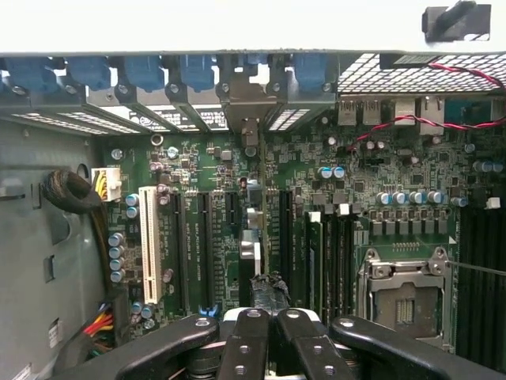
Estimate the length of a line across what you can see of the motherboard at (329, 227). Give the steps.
True span ≈ 27.4 cm
Edges: (109, 218), (459, 233)
Span in pixels = √((459 - 109)² + (233 - 218)²) = 350 px
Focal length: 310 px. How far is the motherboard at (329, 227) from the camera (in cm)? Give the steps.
Distance = focal length × true span / span in pixels = 310 × 27.4 / 350 = 24.3 cm
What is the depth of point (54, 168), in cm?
18.5
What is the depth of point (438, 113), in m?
0.208
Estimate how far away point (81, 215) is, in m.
0.216
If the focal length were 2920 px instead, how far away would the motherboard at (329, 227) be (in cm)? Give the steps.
Distance = focal length × true span / span in pixels = 2920 × 27.4 / 350 = 228.6 cm
